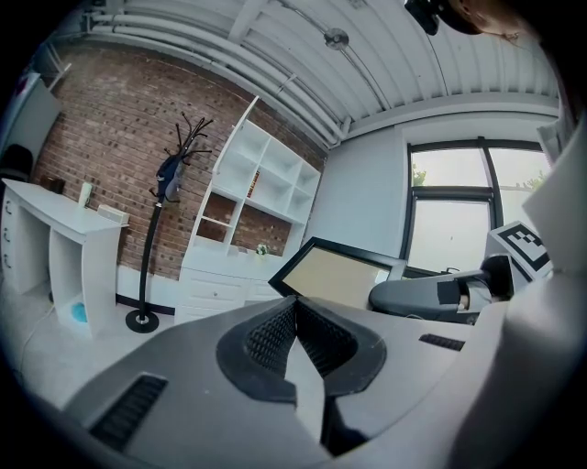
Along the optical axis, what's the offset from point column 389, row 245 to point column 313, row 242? -931 mm.
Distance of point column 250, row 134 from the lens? 1173 mm.
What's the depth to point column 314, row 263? 210 mm.
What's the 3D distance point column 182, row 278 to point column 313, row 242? 745 mm.
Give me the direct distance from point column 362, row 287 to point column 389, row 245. 1321 mm.
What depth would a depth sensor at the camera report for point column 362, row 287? 147 mm.
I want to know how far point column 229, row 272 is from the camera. 784 mm.
